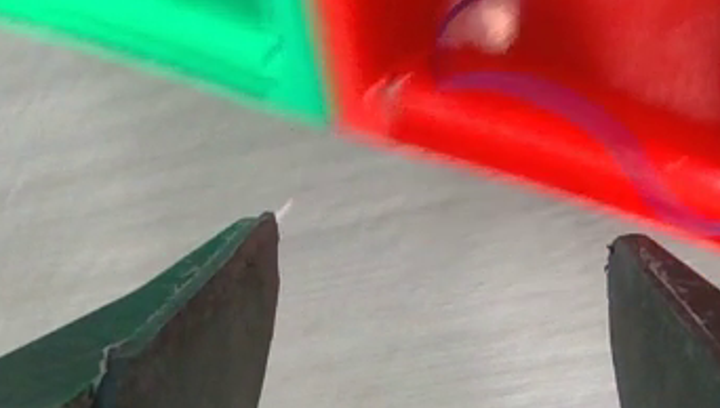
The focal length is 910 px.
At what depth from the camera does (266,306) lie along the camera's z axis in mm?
147

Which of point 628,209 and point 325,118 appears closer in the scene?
point 628,209

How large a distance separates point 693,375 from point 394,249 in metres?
0.180

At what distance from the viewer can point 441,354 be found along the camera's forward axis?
0.907ft

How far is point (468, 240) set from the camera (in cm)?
26.6

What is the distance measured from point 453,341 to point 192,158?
9.8 centimetres

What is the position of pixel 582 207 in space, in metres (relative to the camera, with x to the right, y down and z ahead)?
(0.063, 0.001, 0.254)

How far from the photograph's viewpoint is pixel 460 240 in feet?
0.875

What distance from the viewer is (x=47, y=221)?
30.9cm

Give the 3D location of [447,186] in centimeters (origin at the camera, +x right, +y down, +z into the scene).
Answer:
(2.6, -0.5, 26.5)

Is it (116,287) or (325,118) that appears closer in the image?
(325,118)

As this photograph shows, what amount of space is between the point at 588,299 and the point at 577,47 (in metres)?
0.073

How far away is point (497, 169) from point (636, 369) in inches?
4.01

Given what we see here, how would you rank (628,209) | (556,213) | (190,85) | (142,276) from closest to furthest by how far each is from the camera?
(628,209) < (556,213) < (190,85) < (142,276)

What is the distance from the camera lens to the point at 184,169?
29.0 cm

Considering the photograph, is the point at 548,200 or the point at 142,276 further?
the point at 142,276

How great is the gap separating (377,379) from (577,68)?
0.372 feet

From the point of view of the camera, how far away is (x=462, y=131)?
214 millimetres

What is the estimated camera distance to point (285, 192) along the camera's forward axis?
281 millimetres

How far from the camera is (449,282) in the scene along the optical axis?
10.65 inches

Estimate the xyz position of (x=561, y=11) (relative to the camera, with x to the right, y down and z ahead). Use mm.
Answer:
(55, -52, 241)

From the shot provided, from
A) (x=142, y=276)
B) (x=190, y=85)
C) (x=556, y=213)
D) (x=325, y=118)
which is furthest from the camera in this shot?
(x=142, y=276)

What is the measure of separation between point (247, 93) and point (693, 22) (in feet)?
0.392
